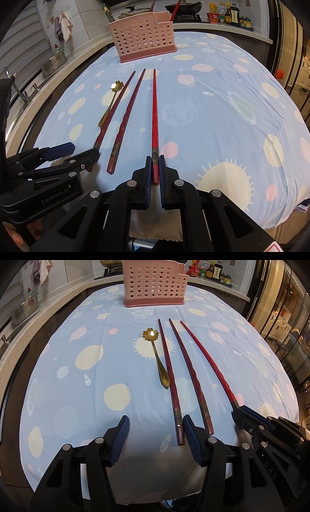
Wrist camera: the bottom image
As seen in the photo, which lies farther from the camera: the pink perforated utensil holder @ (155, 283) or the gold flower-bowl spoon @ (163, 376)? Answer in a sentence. Of the pink perforated utensil holder @ (155, 283) and the gold flower-bowl spoon @ (163, 376), the more distant from the viewpoint is the pink perforated utensil holder.
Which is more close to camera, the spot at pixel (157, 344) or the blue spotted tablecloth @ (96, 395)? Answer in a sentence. The spot at pixel (157, 344) and the blue spotted tablecloth @ (96, 395) differ in depth, and the closer of them is the blue spotted tablecloth @ (96, 395).
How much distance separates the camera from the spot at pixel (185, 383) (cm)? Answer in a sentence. The estimated depth of the spot at pixel (185, 383) from the camera is 15.1 cm.
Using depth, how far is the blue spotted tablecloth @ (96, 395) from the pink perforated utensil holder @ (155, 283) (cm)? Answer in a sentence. Going straight from the blue spotted tablecloth @ (96, 395) to the pink perforated utensil holder @ (155, 283) covers 30.6 cm.
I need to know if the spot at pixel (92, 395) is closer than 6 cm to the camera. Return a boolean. false
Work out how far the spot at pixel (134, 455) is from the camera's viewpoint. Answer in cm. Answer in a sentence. In this image, the depth of the spot at pixel (134, 455) is roughly 10.4 cm.
